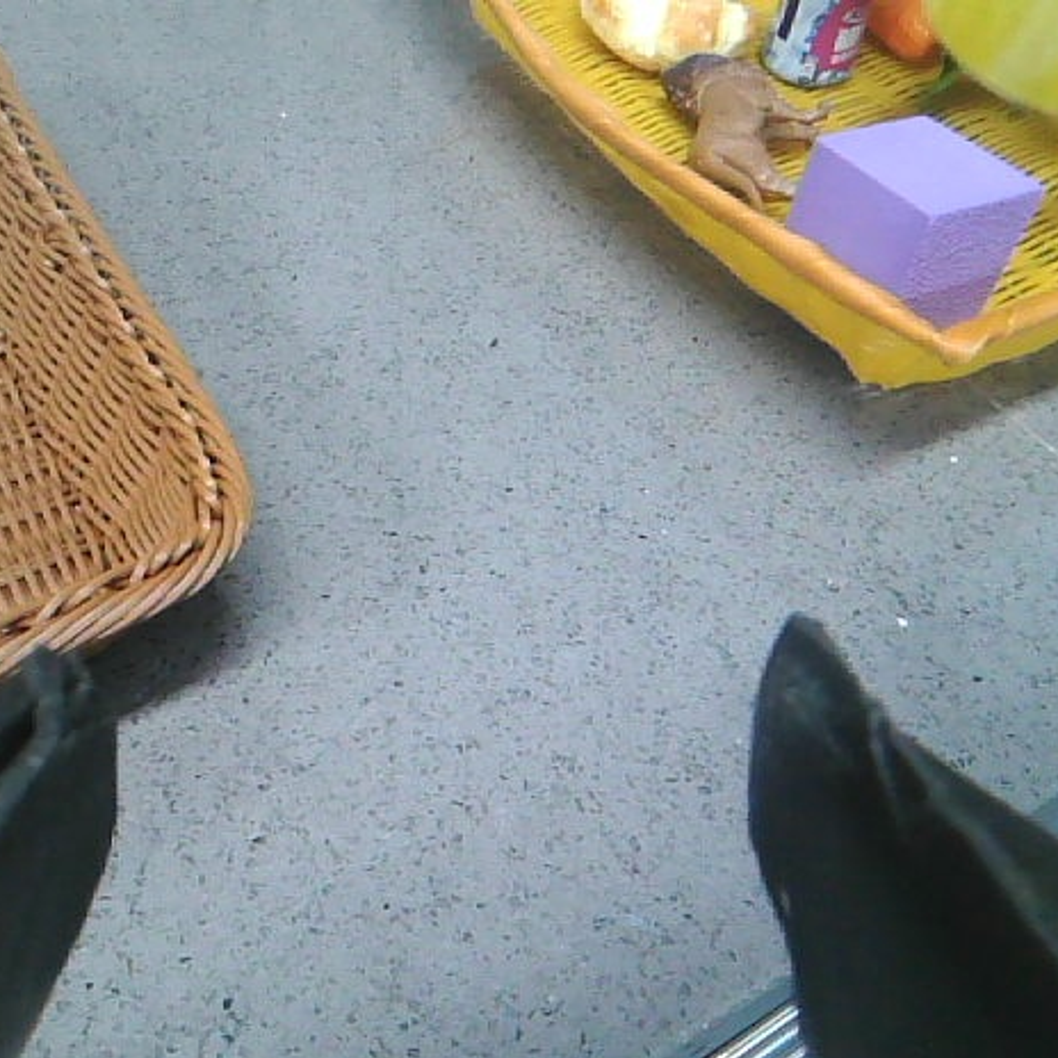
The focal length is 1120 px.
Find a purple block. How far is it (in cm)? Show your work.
Position in the image: (906, 199)
Edge pixels: (815, 151), (1006, 263)
Apparent size = √((1006 - 815)² + (263 - 151)²) = 221 px
Actual size ≈ 8.2 cm
Distance = focal length · actual size / apparent size = 1120 · 8.2 / 221 = 41.6 cm
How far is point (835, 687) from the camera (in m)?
0.096
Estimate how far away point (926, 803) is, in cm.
8.1
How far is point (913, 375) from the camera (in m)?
0.386
